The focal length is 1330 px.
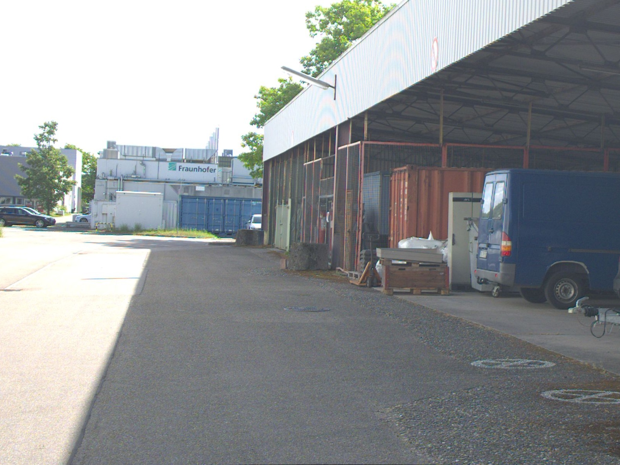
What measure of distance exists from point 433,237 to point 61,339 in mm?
14727

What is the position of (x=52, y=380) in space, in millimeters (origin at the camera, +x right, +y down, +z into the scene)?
(-2266, 1297, 11723)

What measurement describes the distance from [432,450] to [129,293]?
16134mm

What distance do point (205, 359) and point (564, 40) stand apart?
16234mm

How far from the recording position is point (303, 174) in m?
51.6

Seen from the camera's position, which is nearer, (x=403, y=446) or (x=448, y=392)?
(x=403, y=446)

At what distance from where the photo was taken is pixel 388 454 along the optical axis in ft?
27.7

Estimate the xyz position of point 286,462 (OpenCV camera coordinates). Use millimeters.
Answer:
(-141, 1399, 8144)

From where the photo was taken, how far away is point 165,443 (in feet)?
28.9

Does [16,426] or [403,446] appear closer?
[403,446]

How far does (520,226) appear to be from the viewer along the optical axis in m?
21.6

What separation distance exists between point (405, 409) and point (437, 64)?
13.2m

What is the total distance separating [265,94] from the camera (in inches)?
2825

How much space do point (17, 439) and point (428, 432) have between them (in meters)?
2.84

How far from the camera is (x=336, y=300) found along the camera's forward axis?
23.2m

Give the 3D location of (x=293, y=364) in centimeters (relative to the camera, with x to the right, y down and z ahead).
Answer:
(-17, 132, 1340)

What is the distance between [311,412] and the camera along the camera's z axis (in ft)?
33.5

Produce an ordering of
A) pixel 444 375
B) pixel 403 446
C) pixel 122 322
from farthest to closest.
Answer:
pixel 122 322 → pixel 444 375 → pixel 403 446

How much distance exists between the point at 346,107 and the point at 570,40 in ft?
30.9

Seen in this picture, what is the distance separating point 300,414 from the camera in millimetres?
10118

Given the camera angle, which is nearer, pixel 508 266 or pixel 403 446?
pixel 403 446

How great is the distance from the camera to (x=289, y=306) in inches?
848

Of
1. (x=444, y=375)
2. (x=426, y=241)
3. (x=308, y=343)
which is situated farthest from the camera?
(x=426, y=241)
